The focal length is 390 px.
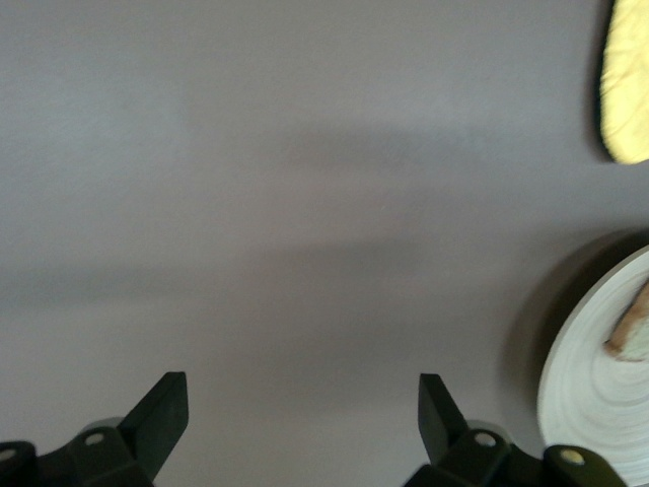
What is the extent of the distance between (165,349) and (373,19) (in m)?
0.312

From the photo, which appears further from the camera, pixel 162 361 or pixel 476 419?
pixel 476 419

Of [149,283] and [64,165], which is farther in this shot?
[149,283]

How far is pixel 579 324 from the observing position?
0.373 metres

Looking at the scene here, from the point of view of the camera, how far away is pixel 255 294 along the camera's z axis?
334 millimetres

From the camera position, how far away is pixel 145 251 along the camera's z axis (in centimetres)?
30.5

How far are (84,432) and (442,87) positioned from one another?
0.325m

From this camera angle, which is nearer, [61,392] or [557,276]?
[61,392]

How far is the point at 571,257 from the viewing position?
1.303 ft

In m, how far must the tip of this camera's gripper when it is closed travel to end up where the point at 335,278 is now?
0.186

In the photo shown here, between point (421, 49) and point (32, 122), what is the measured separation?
0.948 feet

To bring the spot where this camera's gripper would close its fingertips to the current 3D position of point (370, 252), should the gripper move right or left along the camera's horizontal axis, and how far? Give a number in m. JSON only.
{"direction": "right", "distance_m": 0.048}

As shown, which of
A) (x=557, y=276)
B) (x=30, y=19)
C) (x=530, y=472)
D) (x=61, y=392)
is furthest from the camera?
(x=557, y=276)

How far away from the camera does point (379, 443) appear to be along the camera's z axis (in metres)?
0.408

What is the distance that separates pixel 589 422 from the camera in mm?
433

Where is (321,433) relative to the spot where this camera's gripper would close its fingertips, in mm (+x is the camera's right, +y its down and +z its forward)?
(5, 122, 224)

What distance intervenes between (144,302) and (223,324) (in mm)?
65

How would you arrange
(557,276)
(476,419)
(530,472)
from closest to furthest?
(530,472) → (557,276) → (476,419)

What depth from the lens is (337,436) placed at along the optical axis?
39.3 centimetres

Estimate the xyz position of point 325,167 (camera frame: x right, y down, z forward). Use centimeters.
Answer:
(-0.2, -6.5, 31.9)

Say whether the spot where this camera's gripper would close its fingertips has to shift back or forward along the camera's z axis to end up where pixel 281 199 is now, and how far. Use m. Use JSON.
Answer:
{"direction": "forward", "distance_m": 0.153}

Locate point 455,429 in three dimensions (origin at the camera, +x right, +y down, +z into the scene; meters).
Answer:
(0.038, 0.053, 0.115)

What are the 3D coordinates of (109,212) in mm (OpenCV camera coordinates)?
(-164, -26, 292)

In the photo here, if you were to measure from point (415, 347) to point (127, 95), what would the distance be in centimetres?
32.5

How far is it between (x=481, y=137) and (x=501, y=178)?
0.142 feet

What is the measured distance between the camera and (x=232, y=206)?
1.020 feet

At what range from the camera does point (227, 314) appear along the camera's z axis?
0.333 meters
